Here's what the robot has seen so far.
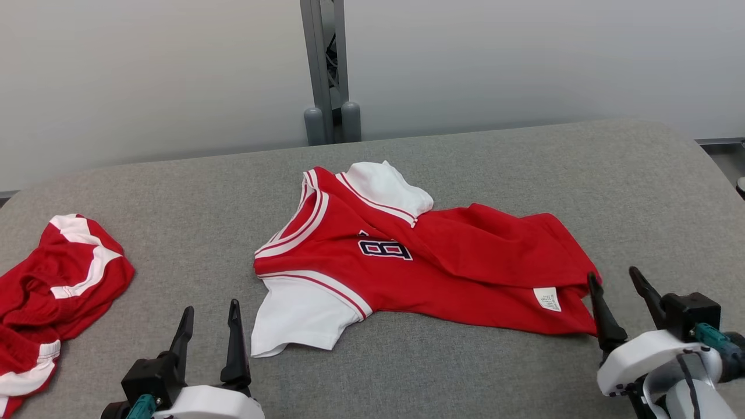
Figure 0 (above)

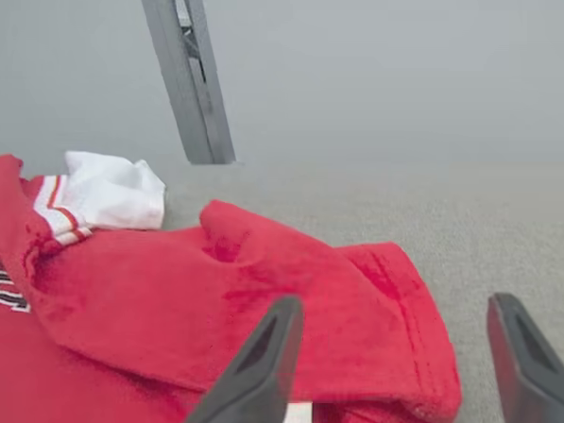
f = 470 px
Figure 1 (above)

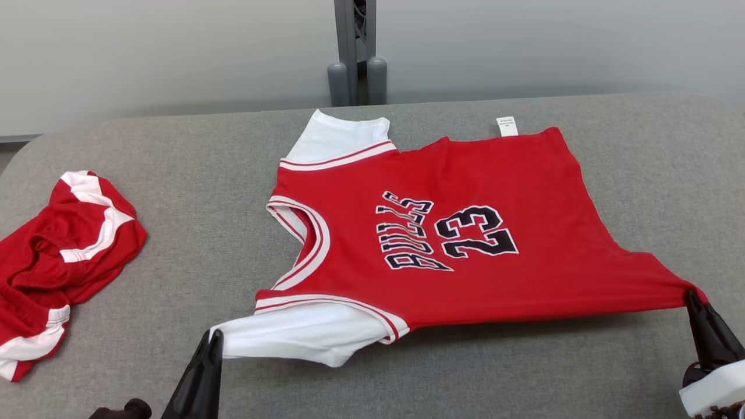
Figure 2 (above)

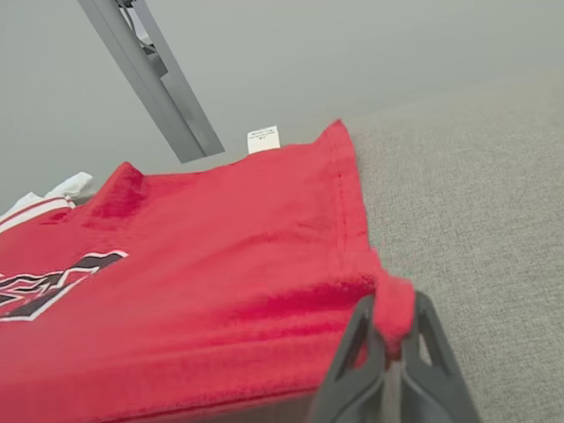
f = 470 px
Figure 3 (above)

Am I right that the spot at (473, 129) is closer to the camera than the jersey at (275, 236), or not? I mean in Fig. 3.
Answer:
no
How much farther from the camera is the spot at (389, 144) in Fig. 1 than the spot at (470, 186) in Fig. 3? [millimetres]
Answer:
444 mm
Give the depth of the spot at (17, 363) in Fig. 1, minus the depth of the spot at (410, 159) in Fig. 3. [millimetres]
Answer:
-75 mm
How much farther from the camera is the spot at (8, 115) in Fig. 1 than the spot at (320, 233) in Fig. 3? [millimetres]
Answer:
550 mm
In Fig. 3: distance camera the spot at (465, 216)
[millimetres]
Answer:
232 mm
